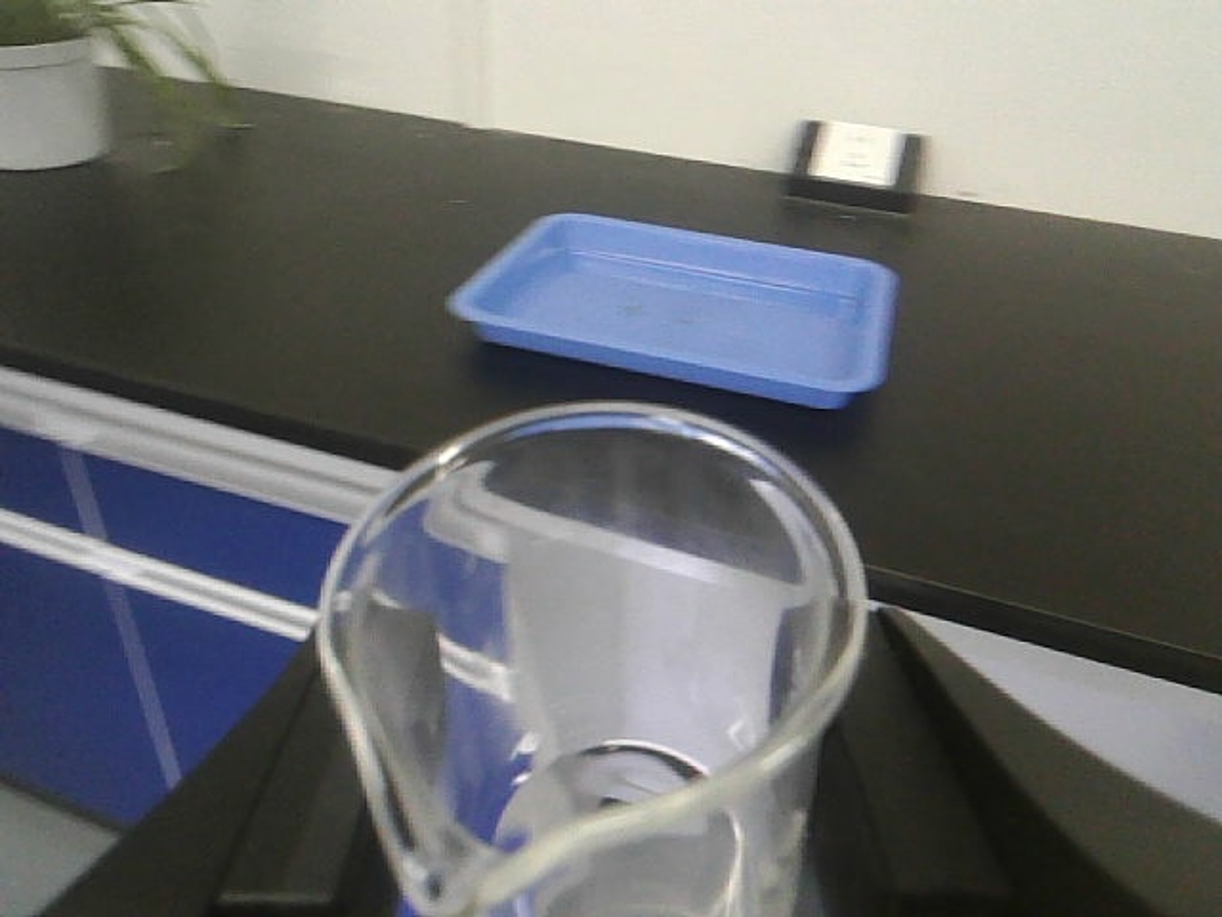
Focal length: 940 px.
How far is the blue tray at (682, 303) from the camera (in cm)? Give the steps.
True span ≈ 33.3 cm
Edge pixels: (485, 267), (888, 342)
Apparent span = √((888 − 485)² + (342 − 267)²) = 410 px
Distance from the camera = focal length × true span ÷ apparent span = 940 × 33.3 ÷ 410 = 76.3 cm
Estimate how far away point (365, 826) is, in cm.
8.2
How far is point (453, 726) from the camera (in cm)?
11.3
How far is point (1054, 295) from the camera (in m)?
0.90
